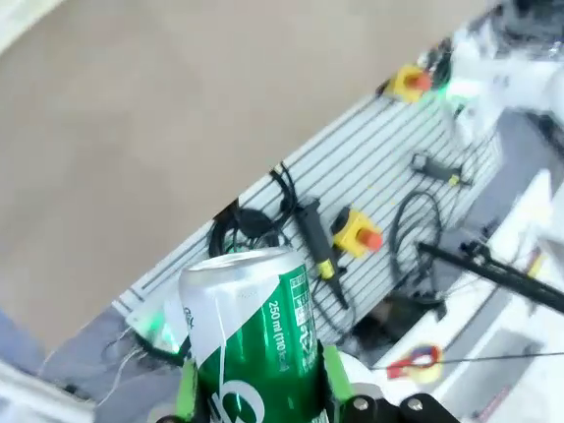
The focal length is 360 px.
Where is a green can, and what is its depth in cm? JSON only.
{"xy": [246, 300], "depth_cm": 10.9}
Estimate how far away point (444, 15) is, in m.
0.497
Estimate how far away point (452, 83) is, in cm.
69.2
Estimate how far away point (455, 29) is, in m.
0.517
